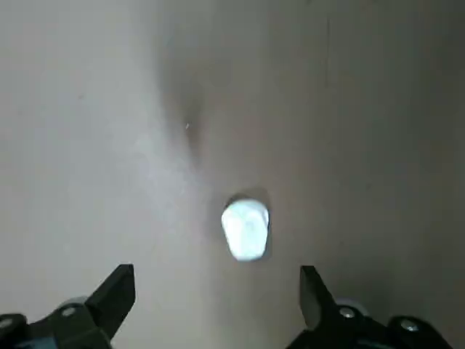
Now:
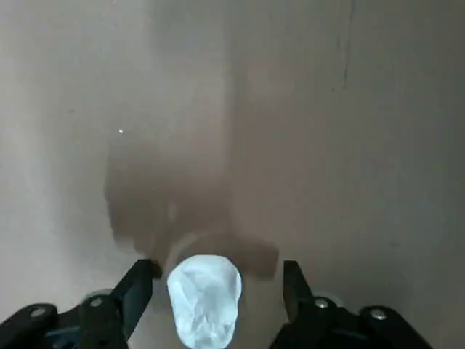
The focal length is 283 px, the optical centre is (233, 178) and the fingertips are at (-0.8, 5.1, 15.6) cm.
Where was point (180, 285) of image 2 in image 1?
[231, 219]
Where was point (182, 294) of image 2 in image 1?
[232, 225]
